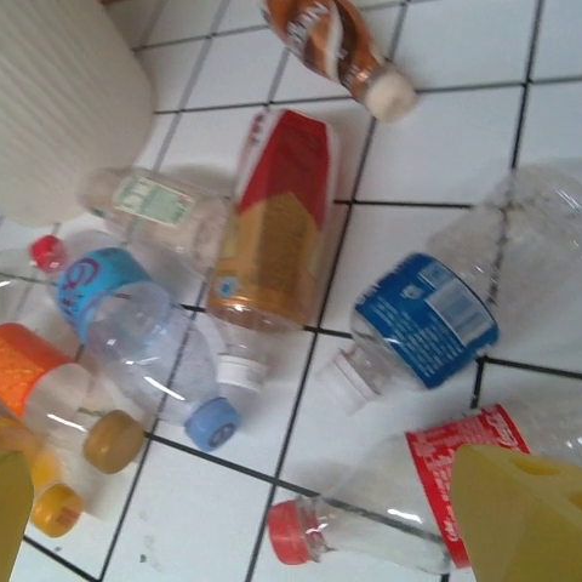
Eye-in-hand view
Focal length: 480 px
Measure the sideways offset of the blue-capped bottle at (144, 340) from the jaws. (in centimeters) 5.8 cm to the left, approximately.
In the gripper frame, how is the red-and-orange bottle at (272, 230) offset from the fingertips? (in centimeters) The gripper should go 2.3 cm to the right, 2.2 cm down and 20.9 cm forward.
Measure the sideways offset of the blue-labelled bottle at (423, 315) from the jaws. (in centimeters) 9.3 cm to the right, approximately.
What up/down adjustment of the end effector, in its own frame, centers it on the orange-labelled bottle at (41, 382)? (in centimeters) The gripper should go 13.2 cm down.
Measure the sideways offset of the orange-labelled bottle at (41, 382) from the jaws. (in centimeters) 13.4 cm to the left, approximately.
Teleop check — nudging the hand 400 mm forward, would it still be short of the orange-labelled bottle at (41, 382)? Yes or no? No
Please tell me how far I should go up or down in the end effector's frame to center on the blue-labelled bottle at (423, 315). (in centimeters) In the gripper frame, the vertical correction needed to align with the blue-labelled bottle at (423, 315) is 4.1 cm down.
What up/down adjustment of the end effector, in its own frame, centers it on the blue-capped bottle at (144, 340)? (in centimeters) The gripper's vertical error to the blue-capped bottle at (144, 340), expressed in its own frame, is 9.3 cm down.
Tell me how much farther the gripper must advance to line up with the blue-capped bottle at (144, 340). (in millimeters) 199 mm in the pointing direction.
